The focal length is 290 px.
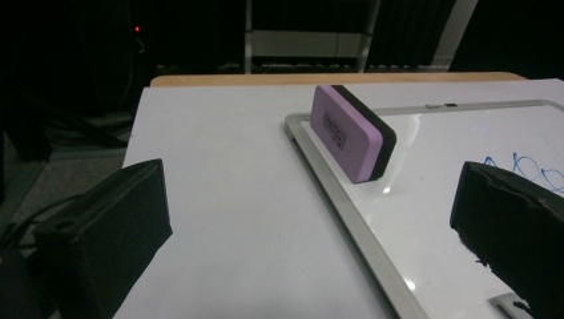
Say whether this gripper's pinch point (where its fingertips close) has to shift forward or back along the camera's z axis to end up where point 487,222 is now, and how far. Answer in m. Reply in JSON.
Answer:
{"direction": "back", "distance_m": 0.037}

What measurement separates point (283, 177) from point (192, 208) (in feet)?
0.284

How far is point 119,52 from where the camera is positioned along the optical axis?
4.081ft

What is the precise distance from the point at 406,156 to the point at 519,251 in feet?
0.806

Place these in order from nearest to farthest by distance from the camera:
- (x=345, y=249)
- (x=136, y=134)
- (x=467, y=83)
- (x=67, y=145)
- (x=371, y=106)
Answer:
(x=345, y=249) < (x=136, y=134) < (x=371, y=106) < (x=467, y=83) < (x=67, y=145)

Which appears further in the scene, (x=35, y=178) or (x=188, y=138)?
(x=35, y=178)

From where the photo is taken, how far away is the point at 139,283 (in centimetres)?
17.9

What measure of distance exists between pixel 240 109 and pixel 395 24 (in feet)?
7.357

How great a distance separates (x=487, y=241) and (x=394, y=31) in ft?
8.188

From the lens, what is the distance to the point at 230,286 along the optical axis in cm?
18.2

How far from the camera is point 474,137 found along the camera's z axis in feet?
1.137

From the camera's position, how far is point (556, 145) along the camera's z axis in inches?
13.77

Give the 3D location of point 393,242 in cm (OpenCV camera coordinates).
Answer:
(8.1, 6.1, 21.1)

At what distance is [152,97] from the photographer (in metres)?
0.378

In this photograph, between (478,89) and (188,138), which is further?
(478,89)

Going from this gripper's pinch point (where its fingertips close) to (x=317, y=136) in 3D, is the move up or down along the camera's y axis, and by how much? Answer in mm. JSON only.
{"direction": "up", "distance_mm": 33}

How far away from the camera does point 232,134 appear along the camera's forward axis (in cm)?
32.1

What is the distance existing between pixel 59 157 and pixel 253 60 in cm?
116.1

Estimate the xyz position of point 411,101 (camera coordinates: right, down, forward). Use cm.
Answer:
(19.5, -8.8, 43.3)

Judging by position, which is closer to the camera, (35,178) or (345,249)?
(345,249)

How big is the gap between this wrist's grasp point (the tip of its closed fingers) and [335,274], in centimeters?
11.1

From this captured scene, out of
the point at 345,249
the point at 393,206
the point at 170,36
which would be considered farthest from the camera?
the point at 170,36

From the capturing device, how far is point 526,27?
2.870ft

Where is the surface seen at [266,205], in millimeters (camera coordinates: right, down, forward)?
(-13, 38, 241)

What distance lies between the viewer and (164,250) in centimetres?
19.9

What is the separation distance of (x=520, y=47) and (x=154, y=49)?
5.934ft

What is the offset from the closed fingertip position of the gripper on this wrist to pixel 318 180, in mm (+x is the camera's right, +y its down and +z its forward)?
(24, 11, 153)
